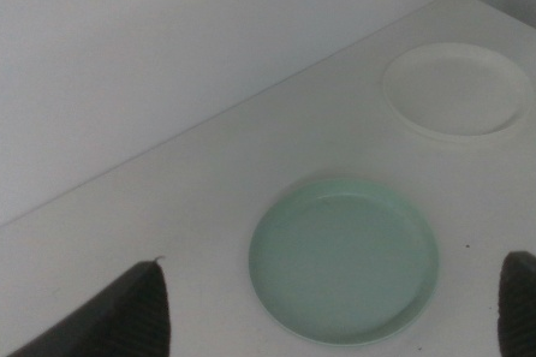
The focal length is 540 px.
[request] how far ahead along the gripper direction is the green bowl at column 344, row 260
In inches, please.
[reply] 14.7
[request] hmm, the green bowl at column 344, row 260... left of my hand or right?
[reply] right
